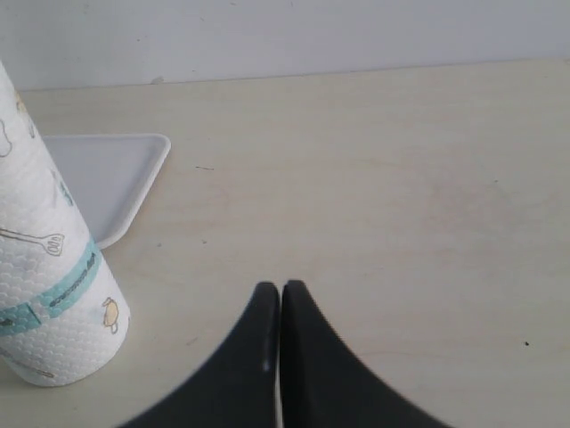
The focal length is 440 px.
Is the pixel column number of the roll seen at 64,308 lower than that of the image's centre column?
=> yes
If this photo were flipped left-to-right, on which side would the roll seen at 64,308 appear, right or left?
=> right
